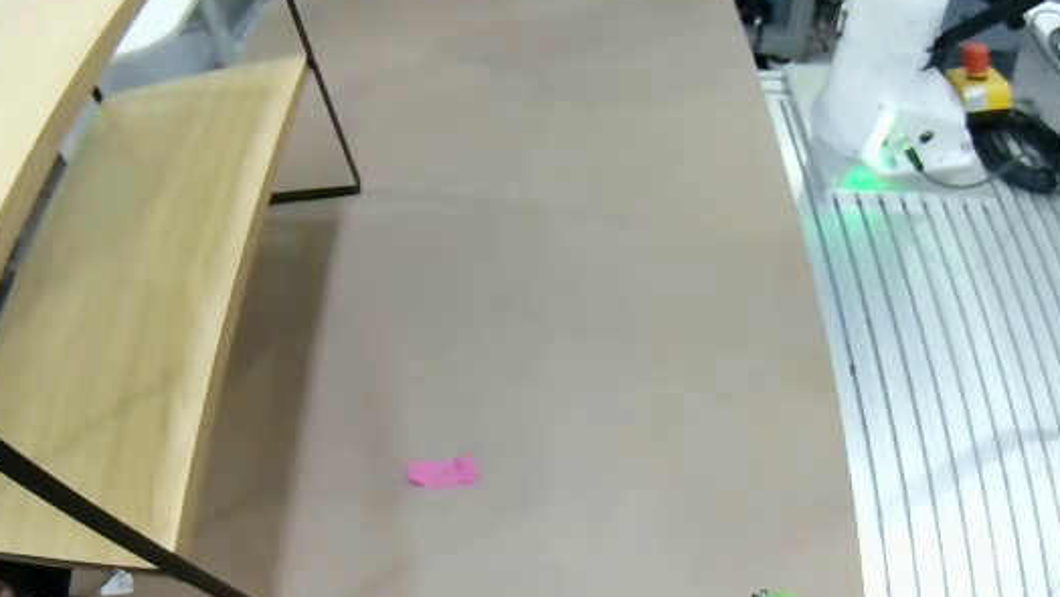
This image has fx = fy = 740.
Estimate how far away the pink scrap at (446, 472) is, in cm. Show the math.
Actual size ~ 5.1 cm
Edges: (407, 476), (478, 470)
Size in pixels = sqrt((478 - 407)**2 + (476 - 470)**2) = 71 px
Depth = focal length * actual size / size in pixels = 740 * 5.1 / 71 = 53.2 cm
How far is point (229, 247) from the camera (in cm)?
43.0
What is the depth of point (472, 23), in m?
0.778
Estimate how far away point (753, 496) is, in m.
0.488
